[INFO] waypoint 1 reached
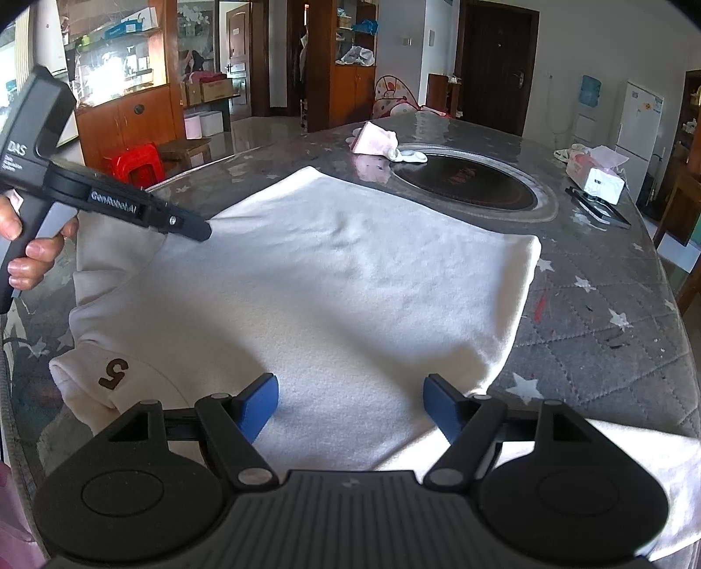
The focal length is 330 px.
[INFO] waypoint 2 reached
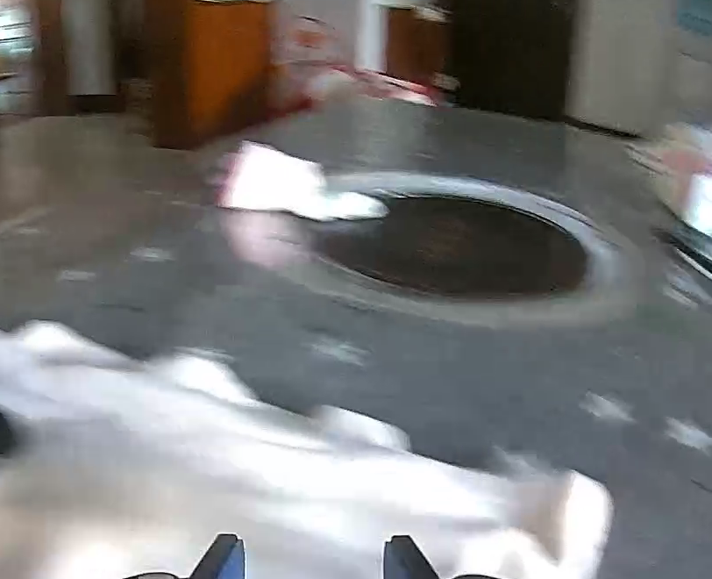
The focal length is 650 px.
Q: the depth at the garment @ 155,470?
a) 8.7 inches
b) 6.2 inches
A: a) 8.7 inches
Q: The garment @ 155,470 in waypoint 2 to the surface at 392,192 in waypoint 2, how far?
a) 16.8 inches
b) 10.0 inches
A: a) 16.8 inches
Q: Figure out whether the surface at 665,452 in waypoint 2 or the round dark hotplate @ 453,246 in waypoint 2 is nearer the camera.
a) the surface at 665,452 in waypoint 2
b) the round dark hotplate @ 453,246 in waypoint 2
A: a) the surface at 665,452 in waypoint 2
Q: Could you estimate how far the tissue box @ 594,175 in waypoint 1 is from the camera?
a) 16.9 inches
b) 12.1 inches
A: a) 16.9 inches
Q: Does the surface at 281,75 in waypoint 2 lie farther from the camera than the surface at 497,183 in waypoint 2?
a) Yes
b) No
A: a) Yes
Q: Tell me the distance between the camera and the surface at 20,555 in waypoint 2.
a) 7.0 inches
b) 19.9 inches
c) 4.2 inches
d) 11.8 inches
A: a) 7.0 inches
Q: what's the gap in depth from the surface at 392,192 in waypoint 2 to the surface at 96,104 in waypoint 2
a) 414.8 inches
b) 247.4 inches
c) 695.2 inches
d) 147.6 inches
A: d) 147.6 inches
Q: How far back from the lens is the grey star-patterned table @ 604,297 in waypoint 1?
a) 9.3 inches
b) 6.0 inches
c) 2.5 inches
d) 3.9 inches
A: a) 9.3 inches
